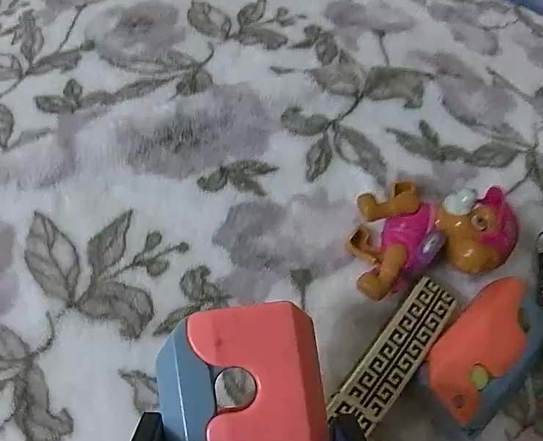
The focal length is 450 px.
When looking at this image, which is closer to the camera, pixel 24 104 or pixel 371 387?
pixel 371 387

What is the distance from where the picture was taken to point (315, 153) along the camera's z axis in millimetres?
229

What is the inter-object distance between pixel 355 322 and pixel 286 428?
0.096m

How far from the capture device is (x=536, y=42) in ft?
1.024

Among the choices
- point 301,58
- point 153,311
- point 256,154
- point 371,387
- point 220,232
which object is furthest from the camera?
point 301,58

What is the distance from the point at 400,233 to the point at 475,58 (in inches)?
7.19

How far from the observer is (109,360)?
17.1 cm

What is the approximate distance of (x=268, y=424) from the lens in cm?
9.8

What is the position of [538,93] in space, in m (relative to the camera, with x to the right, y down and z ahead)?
(0.193, -0.102, 0.279)

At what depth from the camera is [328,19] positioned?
0.944ft

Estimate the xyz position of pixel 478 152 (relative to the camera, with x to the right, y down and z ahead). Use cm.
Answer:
(12.0, -4.4, 24.1)

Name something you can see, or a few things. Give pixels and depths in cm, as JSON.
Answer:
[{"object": "coral-and-blue toy knife", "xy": [254, 430], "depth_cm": 9.7}]

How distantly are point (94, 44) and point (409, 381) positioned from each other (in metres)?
0.270

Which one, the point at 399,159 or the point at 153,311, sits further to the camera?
the point at 399,159

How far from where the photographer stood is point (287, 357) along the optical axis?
0.341ft

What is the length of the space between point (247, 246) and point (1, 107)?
0.181 meters

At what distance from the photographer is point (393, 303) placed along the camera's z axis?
193 mm

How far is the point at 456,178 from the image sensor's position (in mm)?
230
